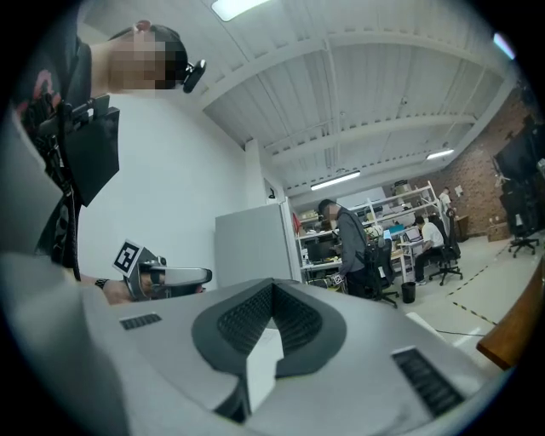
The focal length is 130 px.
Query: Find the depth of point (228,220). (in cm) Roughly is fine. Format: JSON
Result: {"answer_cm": 89}
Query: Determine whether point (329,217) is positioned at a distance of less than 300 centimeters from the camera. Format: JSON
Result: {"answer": true}
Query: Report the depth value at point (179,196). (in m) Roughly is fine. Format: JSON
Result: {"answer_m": 0.79}
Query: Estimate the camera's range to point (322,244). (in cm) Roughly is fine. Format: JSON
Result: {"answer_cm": 301}
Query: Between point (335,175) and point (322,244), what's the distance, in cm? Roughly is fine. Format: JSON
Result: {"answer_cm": 194}
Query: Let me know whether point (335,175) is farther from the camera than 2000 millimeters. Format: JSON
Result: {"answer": true}
